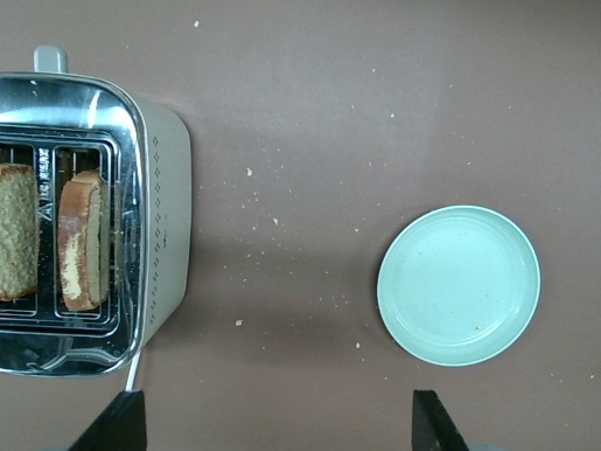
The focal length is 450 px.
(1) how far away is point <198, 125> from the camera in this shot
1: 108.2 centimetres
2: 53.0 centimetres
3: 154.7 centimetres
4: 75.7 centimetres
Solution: 2
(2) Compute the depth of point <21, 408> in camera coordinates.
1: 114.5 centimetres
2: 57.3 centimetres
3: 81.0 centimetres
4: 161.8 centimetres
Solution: 2
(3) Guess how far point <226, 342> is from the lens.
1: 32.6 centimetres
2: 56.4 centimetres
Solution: 2
